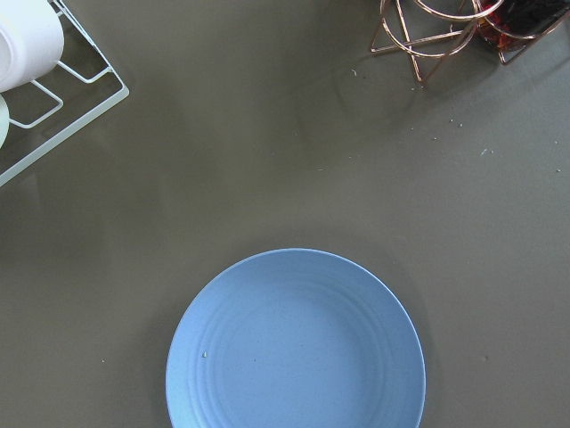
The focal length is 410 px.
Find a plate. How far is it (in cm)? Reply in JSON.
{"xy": [296, 339], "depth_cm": 38.7}
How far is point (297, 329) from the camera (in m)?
0.387
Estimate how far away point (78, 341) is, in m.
0.387
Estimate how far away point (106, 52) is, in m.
0.417
